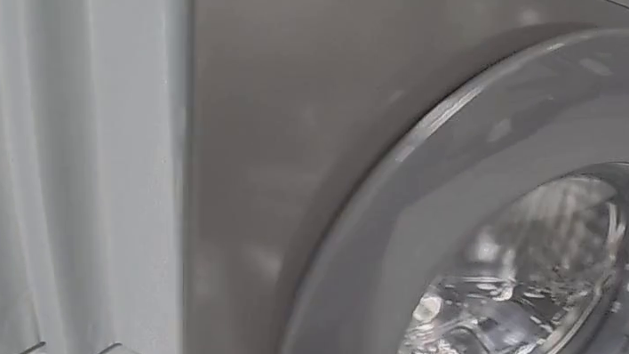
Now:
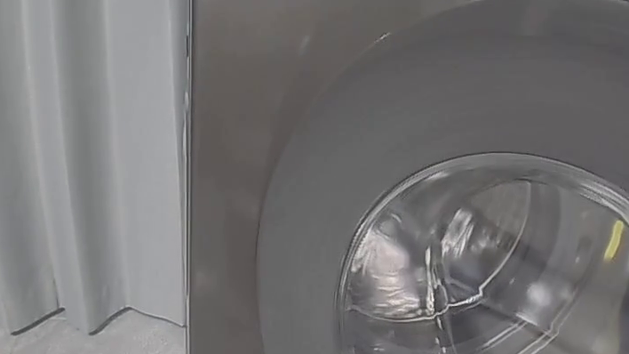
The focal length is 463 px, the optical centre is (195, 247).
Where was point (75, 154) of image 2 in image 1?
[54, 174]
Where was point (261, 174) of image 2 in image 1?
[291, 247]
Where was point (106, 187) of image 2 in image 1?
[90, 211]
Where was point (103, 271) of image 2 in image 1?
[88, 307]
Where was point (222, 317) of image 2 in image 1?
out of view
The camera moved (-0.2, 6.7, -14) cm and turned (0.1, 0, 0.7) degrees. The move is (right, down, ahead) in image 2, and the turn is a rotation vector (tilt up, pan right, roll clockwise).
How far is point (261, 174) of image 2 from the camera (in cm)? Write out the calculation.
Match in image 1: (291, 247)
Lens distortion: small
Without the rotation = (291, 247) rotated by (-0.1, 0, -0.7) degrees = (291, 247)
Disparity in y = 247 - 174 = 73 px
Pixels from centre = 247 - 247 = 0 px
Depth = (focal length * move down - pixels from centre * move ahead) / disparity = (463 * 6.7 - 0 * (-14)) / 73 = (3102.1 - 0) / 73 = 3102.1 / 73 = 42.5 cm
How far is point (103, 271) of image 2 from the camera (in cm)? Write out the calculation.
Match in image 1: (88, 307)
Lens distortion: small
Without the rotation = (88, 307) rotated by (-0.1, 0, -0.7) degrees = (89, 309)
Disparity in y = 309 - 271 = 38 px
Pixels from centre = 309 - 247 = 62 px
Depth = (focal length * move down - pixels from centre * move ahead) / disparity = (463 * 6.7 - 62 * (-14)) / 38 = (3102.1 - (-868)) / 38 = 3970.1 / 38 = 104.5 cm
